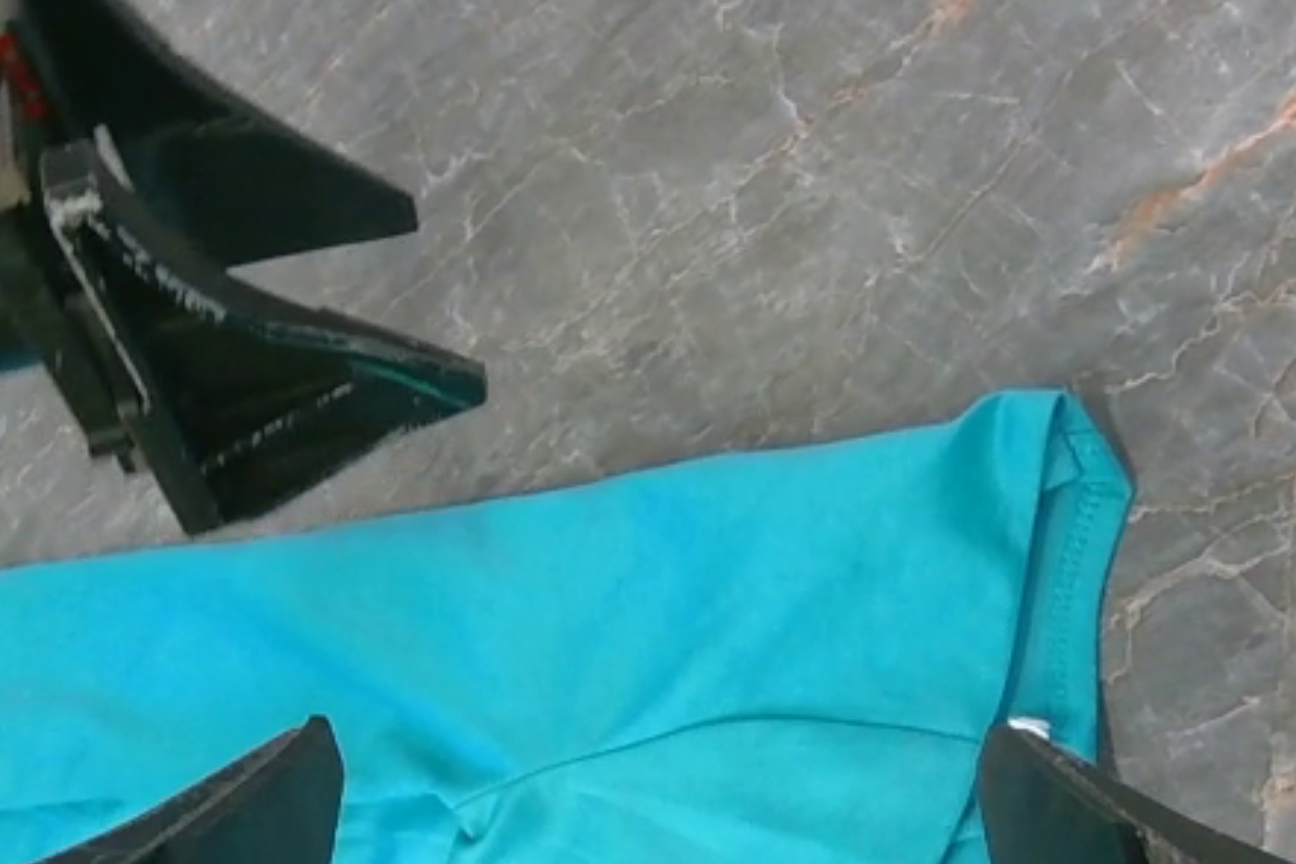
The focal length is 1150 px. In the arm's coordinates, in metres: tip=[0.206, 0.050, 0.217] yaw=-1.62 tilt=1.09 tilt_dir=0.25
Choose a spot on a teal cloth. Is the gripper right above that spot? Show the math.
Teal cloth: pixel (665, 715)
Where the gripper would land: (1021, 747)
Gap right in the picture ≈ -0.103 m
Gap up in the picture ≈ 0.011 m
Picture right, in the arm's axes = (cos(yaw), sin(yaw)) = (cos(-1.62), sin(-1.62)) = (-0.049, -0.999)
Picture up, in the arm's axes = (-sin(yaw), cos(yaw)) = (0.999, -0.049)
Move = gap right × picture right + gap up × picture up = -0.103 × (-0.049, -0.999) + 0.011 × (0.999, -0.049) = (0.016, 0.102) m
Target = tip + move = (0.206, 0.050) + (0.016, 0.102) = (0.222, 0.152) m
Length of the move = √(0.016² + 0.102²) = 0.103 m
Lined up (within 0.02 m)? 0.103 ≥ 0.02, so no
